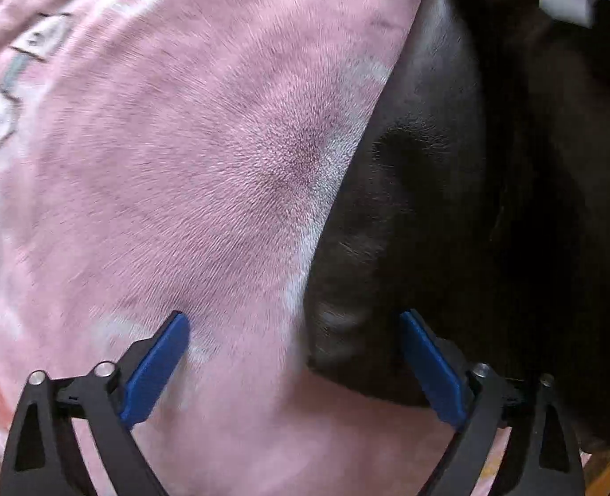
<question>Give me the range from the camera to the point at (252,116).</question>
<answer>103 millimetres</answer>
<question>Find out if the pink blanket at pixel (154,166) is farther than 200 millimetres from the camera
(yes/no)</question>
<answer>no</answer>
<question>What is the Euclidean distance between the point at (66,322) and the pink blanket at pixel (154,166)?</question>
<answer>99 millimetres</answer>
<question>How far does the point at (287,12) lie from the point of view of this shot?</question>
<answer>96 millimetres</answer>
<question>Along the viewing direction, how far away is the point at (481,146)?</question>
<answer>106 millimetres</answer>
<question>I want to know how far the point at (337,163) is from the point at (287,12).</question>
<answer>82 millimetres</answer>
<question>How far apart, point to point, are the point at (481,146) and the point at (355,50)?</question>
<answer>76 millimetres</answer>
